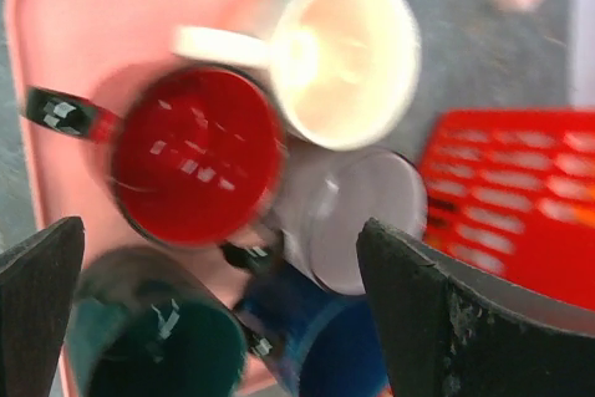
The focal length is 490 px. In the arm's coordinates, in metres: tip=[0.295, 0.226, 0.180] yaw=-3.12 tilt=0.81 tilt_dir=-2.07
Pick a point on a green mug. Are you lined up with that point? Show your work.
Green mug: at (157, 350)
Going straight down, the gripper lands at: (96, 154)
Offset right in the image ≈ 0.030 m
Offset up in the image ≈ -0.133 m
Image right, in the arm's axes = (cos(yaw), sin(yaw)) = (cos(-3.12), sin(-3.12)) = (-1.000, -0.022)
Image up, in the arm's axes = (-sin(yaw), cos(yaw)) = (0.022, -1.000)
Move = offset right * image right + offset up * image up = 0.030 * (-1.000, -0.022) + (-0.133) * (0.022, -1.000) = (-0.033, 0.132) m
New position = tip + move = (0.295, 0.226) + (-0.033, 0.132) = (0.262, 0.358) m
Distance to move = sqrt((-0.033)^2 + 0.132^2) = 0.136 m
Lined up (within 0.02 m)? 0.136 >= 0.02, so no
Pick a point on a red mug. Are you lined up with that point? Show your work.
Red mug: at (196, 156)
Going straight down, the gripper lands at: (96, 154)
Offset right in the image ≈ 0.059 m
Offset up in the image ≈ -0.004 m
Image right, in the arm's axes = (cos(yaw), sin(yaw)) = (cos(-3.12), sin(-3.12)) = (-1.000, -0.022)
Image up, in the arm's axes = (-sin(yaw), cos(yaw)) = (0.022, -1.000)
Move = offset right * image right + offset up * image up = 0.059 * (-1.000, -0.022) + (-0.004) * (0.022, -1.000) = (-0.059, 0.003) m
New position = tip + move = (0.295, 0.226) + (-0.059, 0.003) = (0.236, 0.229) m
Distance to move = sqrt((-0.059)^2 + 0.003^2) = 0.059 m
Lined up (within 0.02 m)? 0.059 >= 0.02, so no
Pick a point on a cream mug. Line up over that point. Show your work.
Cream mug: at (331, 41)
Going straight down, the gripper lands at: (96, 154)
Offset right in the image ≈ 0.129 m
Offset up in the image ≈ 0.063 m
Image right, in the arm's axes = (cos(yaw), sin(yaw)) = (cos(-3.12), sin(-3.12)) = (-1.000, -0.022)
Image up, in the arm's axes = (-sin(yaw), cos(yaw)) = (0.022, -1.000)
Move = offset right * image right + offset up * image up = 0.129 * (-1.000, -0.022) + 0.063 * (0.022, -1.000) = (-0.128, -0.066) m
New position = tip + move = (0.295, 0.226) + (-0.128, -0.066) = (0.167, 0.160) m
Distance to move = sqrt((-0.128)^2 + (-0.066)^2) = 0.144 m
Lined up before the move (within 0.02 m)? 0.144 >= 0.02, so no
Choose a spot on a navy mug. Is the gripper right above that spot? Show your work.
Navy mug: at (342, 383)
Going straight down, the gripper lands at: (96, 154)
Offset right in the image ≈ 0.144 m
Offset up in the image ≈ -0.165 m
Image right, in the arm's axes = (cos(yaw), sin(yaw)) = (cos(-3.12), sin(-3.12)) = (-1.000, -0.022)
Image up, in the arm's axes = (-sin(yaw), cos(yaw)) = (0.022, -1.000)
Move = offset right * image right + offset up * image up = 0.144 * (-1.000, -0.022) + (-0.165) * (0.022, -1.000) = (-0.148, 0.162) m
New position = tip + move = (0.295, 0.226) + (-0.148, 0.162) = (0.147, 0.388) m
Distance to move = sqrt((-0.148)^2 + 0.162^2) = 0.219 m
Lined up (within 0.02 m)? 0.219 >= 0.02, so no
